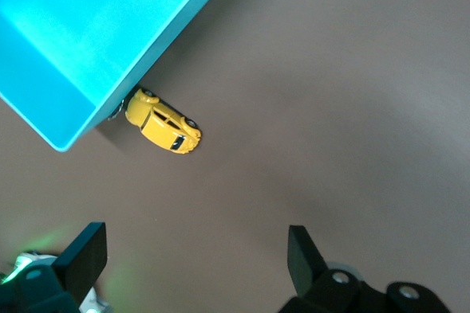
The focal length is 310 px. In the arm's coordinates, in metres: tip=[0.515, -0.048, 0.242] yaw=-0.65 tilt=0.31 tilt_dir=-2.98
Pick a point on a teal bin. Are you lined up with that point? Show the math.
Teal bin: pixel (55, 18)
Spot straight below the gripper: (251, 114)
Error right in the image ≈ -0.266 m
Error up in the image ≈ 0.122 m
Image right, in the arm's axes = (cos(yaw), sin(yaw)) = (cos(-0.65), sin(-0.65)) = (0.796, -0.605)
Image up, in the arm's axes = (-sin(yaw), cos(yaw)) = (0.605, 0.796)
Move = error right × image right + error up × image up = -0.266 × (0.796, -0.605) + 0.122 × (0.605, 0.796) = (-0.138, 0.258) m
Target = tip + move = (0.515, -0.048) + (-0.138, 0.258) = (0.377, 0.210) m
Length of the move = √((-0.138)² + 0.258²) = 0.293 m
Lined up (within 0.02 m)? 0.293 ≥ 0.02, so no
